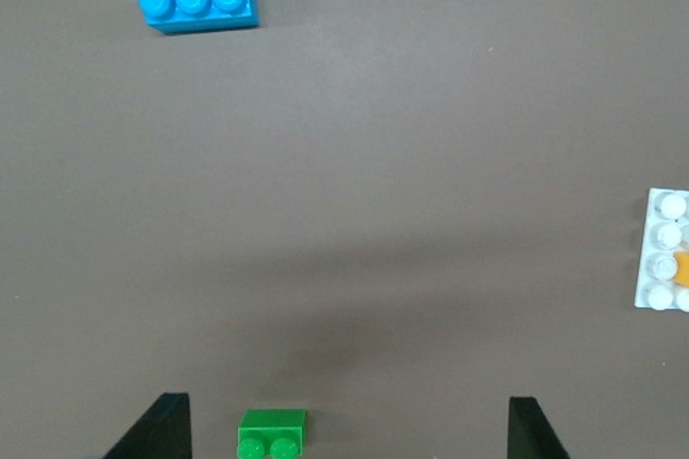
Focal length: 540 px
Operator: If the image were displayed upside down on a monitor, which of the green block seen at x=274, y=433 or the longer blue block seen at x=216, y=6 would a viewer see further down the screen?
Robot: the longer blue block
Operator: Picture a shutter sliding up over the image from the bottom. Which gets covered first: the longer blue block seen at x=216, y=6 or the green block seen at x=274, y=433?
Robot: the green block
